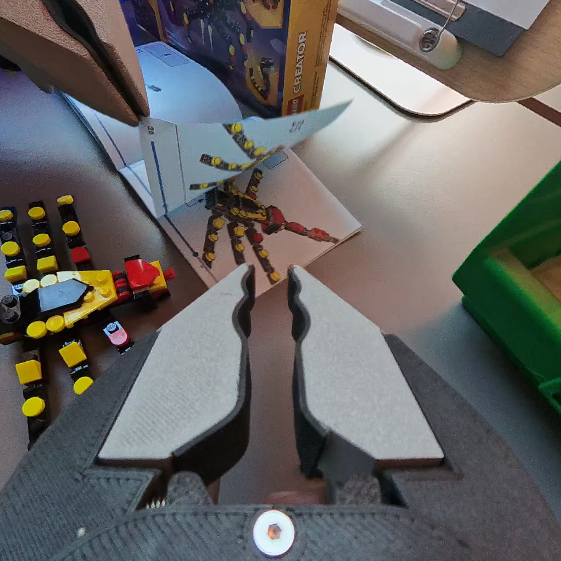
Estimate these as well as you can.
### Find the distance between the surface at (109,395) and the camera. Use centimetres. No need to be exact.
7 cm

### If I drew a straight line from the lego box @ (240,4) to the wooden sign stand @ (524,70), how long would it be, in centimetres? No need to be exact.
18 cm

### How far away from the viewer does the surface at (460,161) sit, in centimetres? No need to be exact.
27 cm

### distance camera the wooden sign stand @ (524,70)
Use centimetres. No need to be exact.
21 cm

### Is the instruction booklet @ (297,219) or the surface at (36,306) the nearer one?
the surface at (36,306)

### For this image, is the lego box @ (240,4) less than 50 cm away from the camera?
yes

